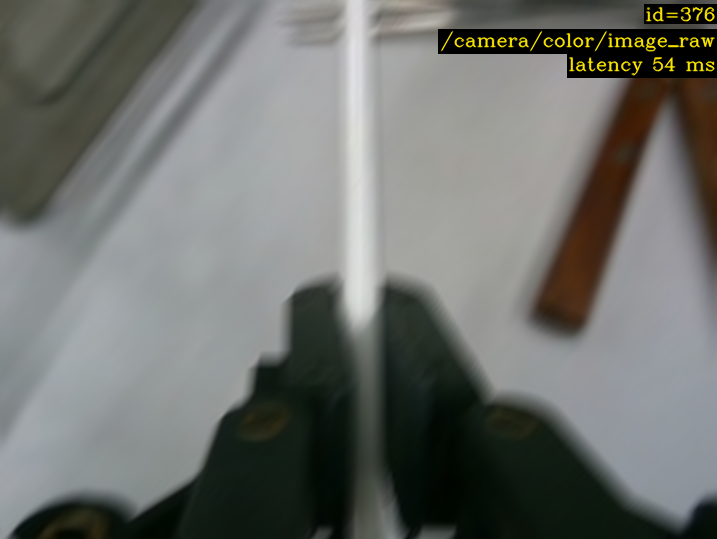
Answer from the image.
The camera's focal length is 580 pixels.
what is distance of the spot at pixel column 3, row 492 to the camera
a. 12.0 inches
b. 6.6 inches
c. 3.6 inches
b
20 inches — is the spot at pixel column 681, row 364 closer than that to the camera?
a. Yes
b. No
a
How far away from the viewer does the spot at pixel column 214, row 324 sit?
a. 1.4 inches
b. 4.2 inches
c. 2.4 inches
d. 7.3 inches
d
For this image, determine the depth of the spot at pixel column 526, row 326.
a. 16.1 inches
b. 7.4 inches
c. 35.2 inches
b
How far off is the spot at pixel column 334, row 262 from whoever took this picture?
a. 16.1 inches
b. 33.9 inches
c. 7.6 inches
c
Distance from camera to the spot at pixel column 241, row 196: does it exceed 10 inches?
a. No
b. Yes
a
